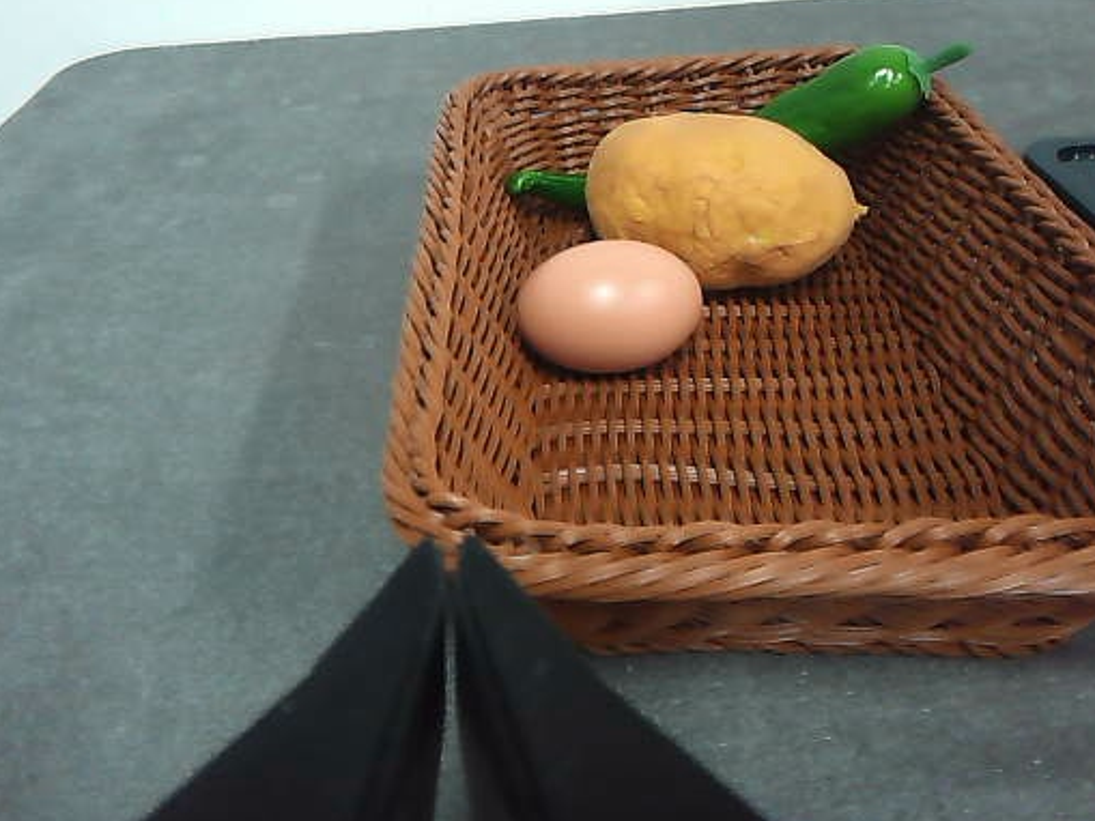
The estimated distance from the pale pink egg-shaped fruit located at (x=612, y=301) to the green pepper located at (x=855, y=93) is 14 cm.
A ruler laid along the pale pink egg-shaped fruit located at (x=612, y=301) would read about 6 cm.
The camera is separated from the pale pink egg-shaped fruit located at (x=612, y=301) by 30 cm.
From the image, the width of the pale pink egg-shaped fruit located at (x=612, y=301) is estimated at 4 cm.
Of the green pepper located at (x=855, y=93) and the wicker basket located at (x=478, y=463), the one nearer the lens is the wicker basket.
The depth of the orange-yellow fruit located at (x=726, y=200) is 32 cm.
